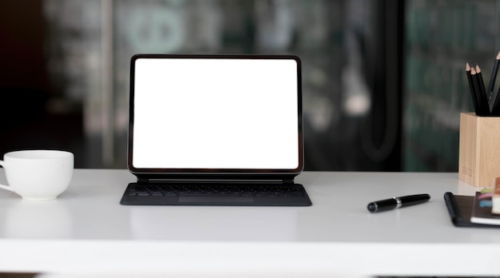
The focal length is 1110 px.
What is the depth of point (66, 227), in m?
1.40
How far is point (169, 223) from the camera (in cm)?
142.3
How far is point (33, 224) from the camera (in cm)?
141.0
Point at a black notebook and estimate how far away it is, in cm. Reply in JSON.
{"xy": [215, 131], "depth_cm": 164.0}
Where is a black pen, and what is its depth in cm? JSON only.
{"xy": [398, 202], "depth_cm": 151.4}
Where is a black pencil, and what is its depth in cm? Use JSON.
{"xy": [493, 77], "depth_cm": 167.8}
